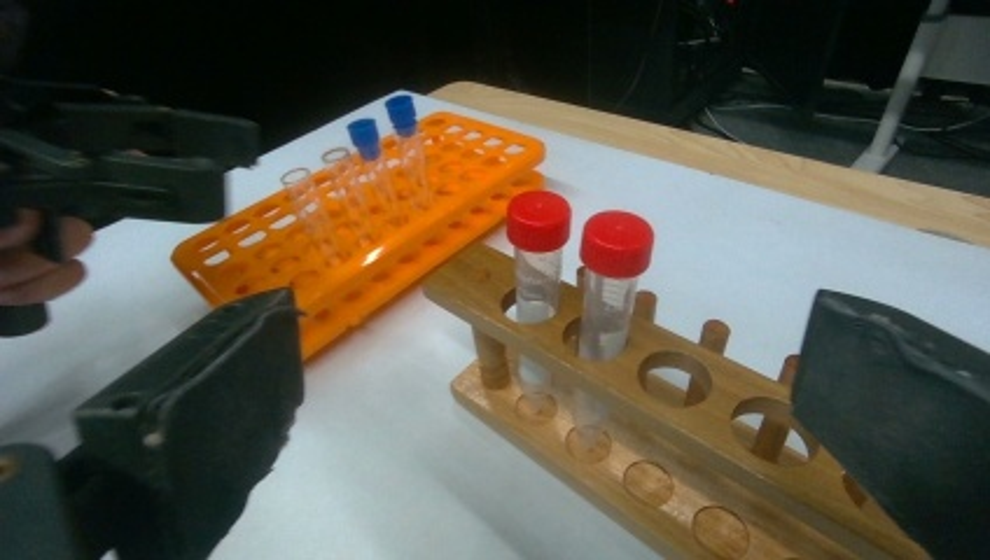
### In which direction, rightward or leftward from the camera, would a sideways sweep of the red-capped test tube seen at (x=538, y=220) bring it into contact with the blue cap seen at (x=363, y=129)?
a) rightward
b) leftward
b

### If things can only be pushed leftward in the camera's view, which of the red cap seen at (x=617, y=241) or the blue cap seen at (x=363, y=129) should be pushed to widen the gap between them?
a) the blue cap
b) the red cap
a

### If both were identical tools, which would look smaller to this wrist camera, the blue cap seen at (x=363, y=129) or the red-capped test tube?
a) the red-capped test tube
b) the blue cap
b

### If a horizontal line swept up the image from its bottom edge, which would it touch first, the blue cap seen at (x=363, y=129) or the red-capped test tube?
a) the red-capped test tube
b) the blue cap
a

